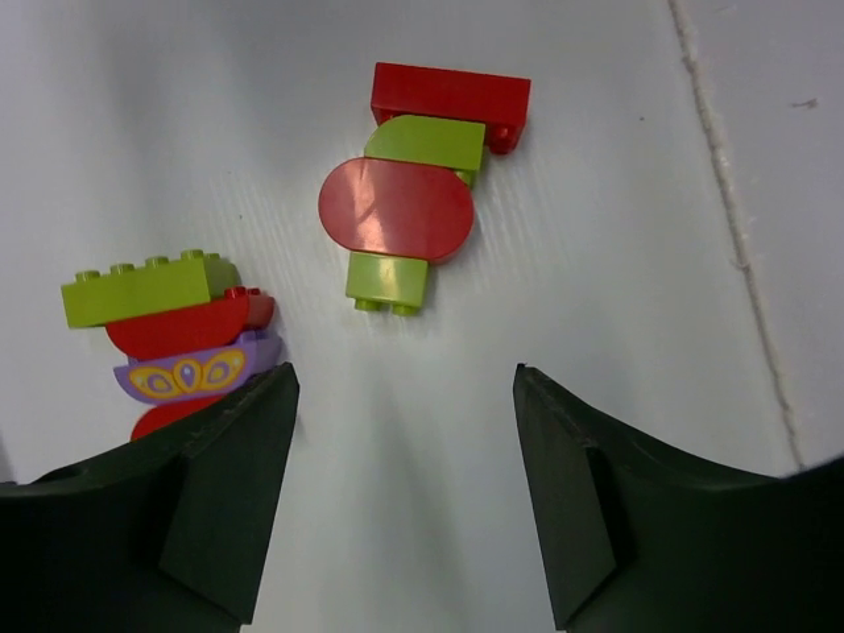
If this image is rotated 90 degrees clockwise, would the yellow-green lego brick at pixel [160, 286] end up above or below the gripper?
above
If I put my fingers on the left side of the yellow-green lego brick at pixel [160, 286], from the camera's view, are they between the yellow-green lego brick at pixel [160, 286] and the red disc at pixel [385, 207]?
no
